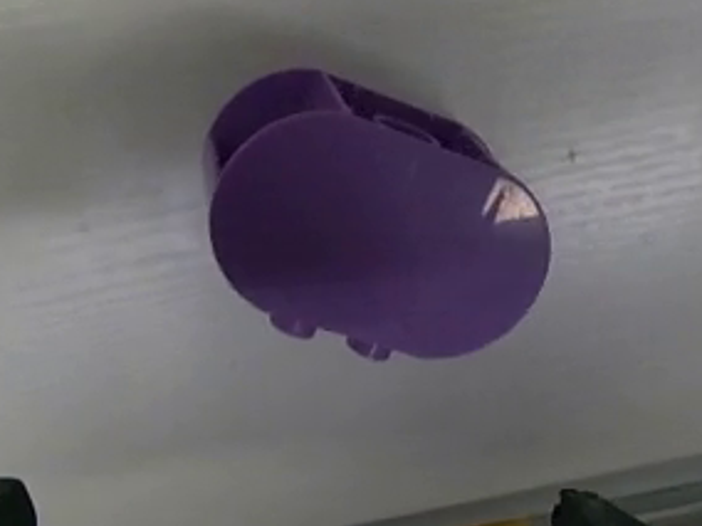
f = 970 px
1. whether pixel (381, 176) is farther from the viewer than the metal rail @ (676, 497)
no
2. Please report the distance between the lens and pixel (406, 174). Use millimetres.
The camera is 169 mm from pixel (406, 174).
3. how far between pixel (458, 376) and the metal rail @ (676, 497)
Use millimetres.
Straight line: 76 mm.
4. Kindly provide the distance between pixel (638, 127) and pixel (406, 174). Use millimetres.
It's about 65 mm.
5. what is distance of pixel (512, 351) to the camera
Use millimetres.
It's 225 mm away.
6. Can you tell how far pixel (582, 159) is from the camera, in millimetres?
Roughly 209 mm.
7. how far away is pixel (226, 169) from pixel (381, 176)
Use millimetres.
~26 mm
